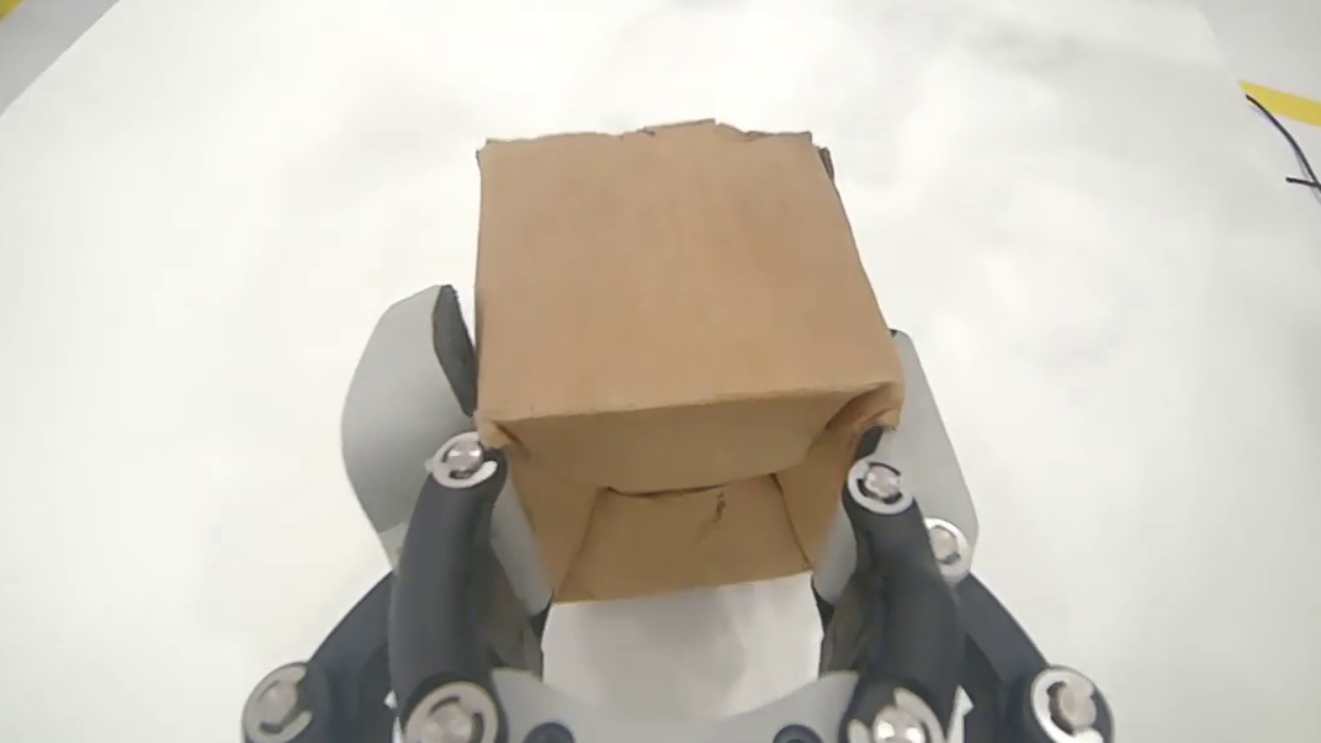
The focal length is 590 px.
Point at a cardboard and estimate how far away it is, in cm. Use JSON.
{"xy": [690, 361], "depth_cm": 9.9}
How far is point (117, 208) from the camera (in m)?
0.211
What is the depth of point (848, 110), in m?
0.267
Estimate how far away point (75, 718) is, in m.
0.127
